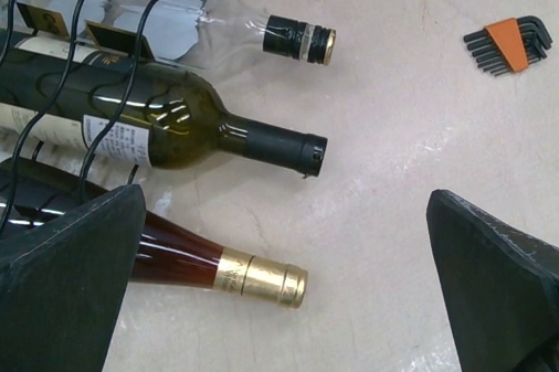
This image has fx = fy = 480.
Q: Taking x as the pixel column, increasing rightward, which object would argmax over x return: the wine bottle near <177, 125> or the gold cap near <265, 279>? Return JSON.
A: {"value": "the gold cap"}
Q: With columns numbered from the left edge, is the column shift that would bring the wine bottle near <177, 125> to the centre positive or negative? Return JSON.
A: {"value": "positive"}
